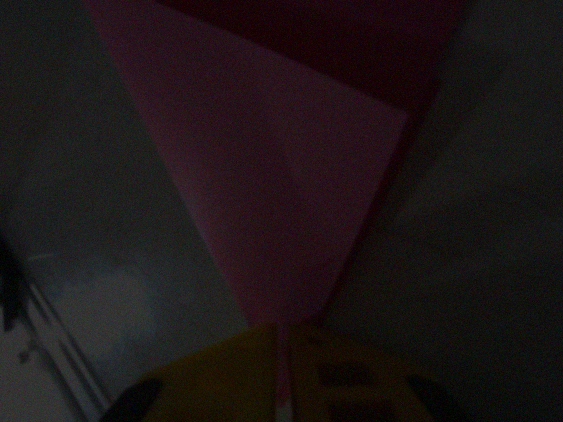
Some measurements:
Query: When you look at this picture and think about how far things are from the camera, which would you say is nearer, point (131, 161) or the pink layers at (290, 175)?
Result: The pink layers at (290, 175).
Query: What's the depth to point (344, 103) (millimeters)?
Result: About 71 mm.
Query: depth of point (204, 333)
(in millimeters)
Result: About 120 mm.
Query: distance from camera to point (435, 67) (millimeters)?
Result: About 61 mm.
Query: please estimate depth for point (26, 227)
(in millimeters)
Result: About 229 mm.
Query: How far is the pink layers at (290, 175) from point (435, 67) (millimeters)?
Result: About 38 mm.
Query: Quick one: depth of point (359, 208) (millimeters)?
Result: About 73 mm.
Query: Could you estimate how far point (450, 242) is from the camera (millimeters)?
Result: About 65 mm.
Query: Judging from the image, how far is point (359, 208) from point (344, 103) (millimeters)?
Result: About 22 mm.
